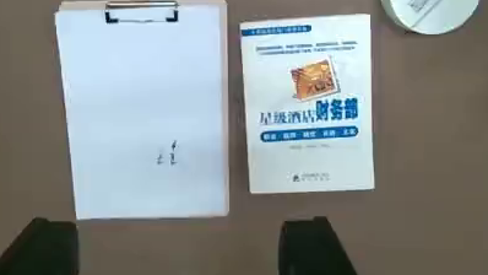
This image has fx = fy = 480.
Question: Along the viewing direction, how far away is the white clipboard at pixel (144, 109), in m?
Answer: Somewhere near 0.65 metres.

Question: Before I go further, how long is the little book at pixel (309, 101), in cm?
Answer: close to 25 centimetres

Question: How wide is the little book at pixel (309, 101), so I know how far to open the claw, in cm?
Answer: Maybe 17 centimetres.

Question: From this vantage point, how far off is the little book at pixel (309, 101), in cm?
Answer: Approximately 64 centimetres.

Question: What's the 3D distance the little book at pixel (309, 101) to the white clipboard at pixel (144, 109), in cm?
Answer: About 23 centimetres, straight-line.

